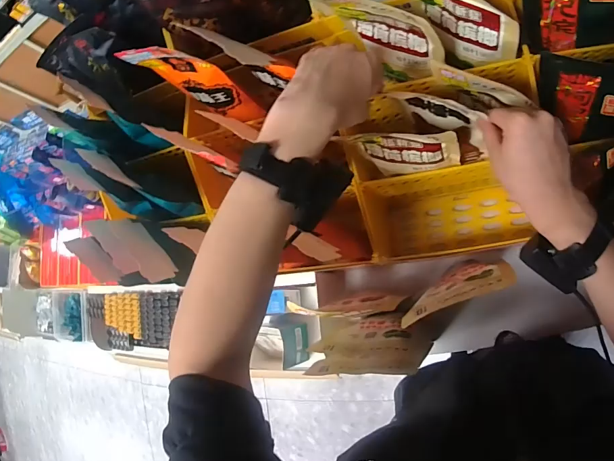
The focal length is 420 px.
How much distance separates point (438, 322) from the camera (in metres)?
0.635

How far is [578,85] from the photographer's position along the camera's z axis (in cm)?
34.9

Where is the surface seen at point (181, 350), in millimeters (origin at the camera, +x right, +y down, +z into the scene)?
(-103, 99, 318)

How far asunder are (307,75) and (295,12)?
0.892ft

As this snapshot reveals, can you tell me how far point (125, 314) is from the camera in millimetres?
791

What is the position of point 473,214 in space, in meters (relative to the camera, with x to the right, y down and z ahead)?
(0.268, -0.023, 0.633)

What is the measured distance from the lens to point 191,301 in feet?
1.049

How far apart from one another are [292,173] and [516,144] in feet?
0.640

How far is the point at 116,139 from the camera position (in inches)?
25.65

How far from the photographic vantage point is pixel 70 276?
922mm

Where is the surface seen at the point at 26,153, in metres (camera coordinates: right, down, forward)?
(-0.603, -0.139, 0.725)

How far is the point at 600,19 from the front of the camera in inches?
13.45

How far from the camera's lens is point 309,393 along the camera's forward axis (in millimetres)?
1619

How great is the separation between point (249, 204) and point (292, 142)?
0.059 m

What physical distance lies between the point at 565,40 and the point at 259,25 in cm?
42.0

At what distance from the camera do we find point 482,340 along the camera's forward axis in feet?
1.980

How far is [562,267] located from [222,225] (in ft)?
1.040
